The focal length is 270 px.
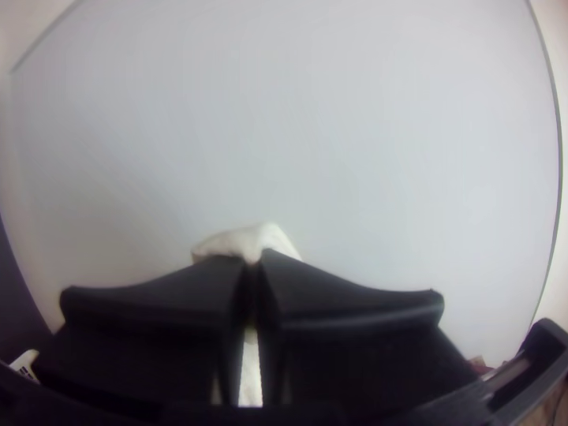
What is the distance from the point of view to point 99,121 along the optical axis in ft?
1.89

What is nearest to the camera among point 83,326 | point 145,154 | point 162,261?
point 83,326

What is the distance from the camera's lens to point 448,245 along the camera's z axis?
0.53 m

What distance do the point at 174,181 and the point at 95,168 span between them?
28.6 centimetres

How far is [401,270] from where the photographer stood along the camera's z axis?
0.57 meters

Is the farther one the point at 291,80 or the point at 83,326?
the point at 291,80

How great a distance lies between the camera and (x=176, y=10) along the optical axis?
448 mm

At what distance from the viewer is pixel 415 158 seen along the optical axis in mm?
488

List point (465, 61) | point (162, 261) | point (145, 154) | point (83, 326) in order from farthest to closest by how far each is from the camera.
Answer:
1. point (162, 261)
2. point (145, 154)
3. point (465, 61)
4. point (83, 326)

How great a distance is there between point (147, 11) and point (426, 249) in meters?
0.86

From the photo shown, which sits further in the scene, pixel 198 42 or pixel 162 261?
pixel 162 261

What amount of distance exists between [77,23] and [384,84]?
2.876 ft

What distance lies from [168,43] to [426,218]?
684 millimetres

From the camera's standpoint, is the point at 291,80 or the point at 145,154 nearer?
the point at 291,80

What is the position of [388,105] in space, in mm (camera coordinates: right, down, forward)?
(205, -199, 463)

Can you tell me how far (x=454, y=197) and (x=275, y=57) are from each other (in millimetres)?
470

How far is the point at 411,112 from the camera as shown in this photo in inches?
18.09

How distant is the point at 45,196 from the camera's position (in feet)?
2.36

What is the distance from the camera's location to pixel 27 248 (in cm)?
88.2

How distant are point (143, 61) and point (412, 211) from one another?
2.285 feet

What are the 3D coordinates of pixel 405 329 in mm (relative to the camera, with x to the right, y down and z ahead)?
(22, 21, 42)

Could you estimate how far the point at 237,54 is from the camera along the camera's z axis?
471 millimetres

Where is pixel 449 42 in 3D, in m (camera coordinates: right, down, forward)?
(0.352, -0.326, 0.394)
